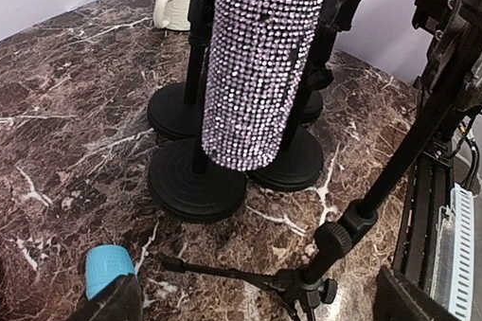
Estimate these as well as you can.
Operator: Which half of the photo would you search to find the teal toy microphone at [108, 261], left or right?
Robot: left
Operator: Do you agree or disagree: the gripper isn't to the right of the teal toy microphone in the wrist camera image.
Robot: disagree
